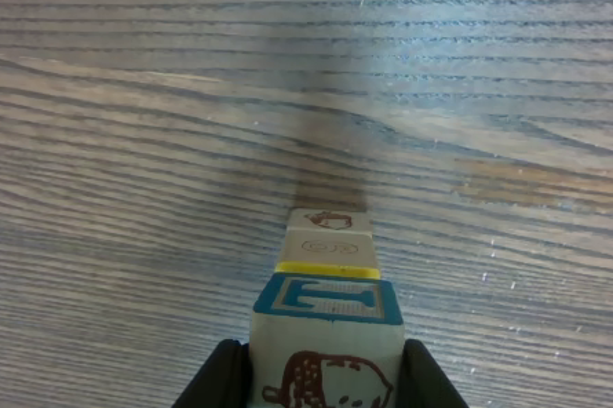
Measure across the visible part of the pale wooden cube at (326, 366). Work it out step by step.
True size ≈ 2.8 cm
Edges: (253, 363), (399, 369)
Size in the image = √((399 − 253)² + (369 − 363)²) = 146 px
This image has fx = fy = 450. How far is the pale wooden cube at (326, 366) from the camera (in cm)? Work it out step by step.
Depth = focal length × true size / size in the image = 450 × 2.8 / 146 = 8.6 cm
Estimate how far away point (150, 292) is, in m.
0.200
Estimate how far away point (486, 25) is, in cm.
16.7
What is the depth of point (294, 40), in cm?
17.2
